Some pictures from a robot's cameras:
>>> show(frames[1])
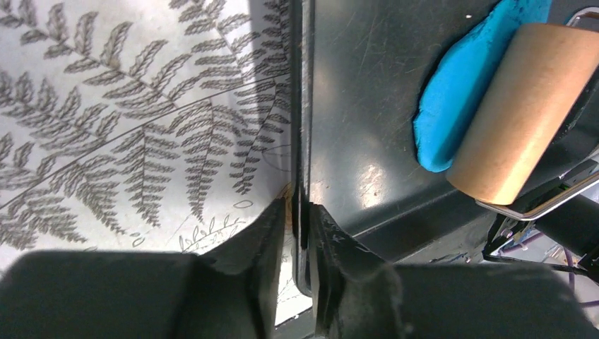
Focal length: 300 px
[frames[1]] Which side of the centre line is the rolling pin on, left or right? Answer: right
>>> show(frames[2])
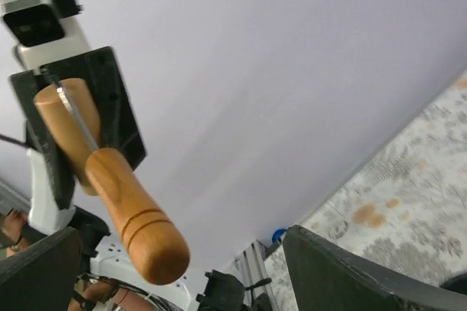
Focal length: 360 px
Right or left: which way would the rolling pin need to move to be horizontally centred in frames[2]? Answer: right
